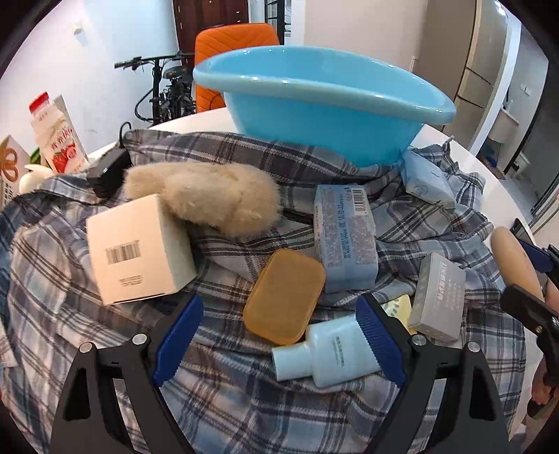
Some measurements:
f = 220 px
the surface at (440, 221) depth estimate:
18.3 cm
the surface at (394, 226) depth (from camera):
17.6 cm
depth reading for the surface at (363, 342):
11.9 cm
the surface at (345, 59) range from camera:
26.1 cm
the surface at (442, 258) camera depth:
14.1 cm
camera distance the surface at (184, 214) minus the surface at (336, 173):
-5.0 cm
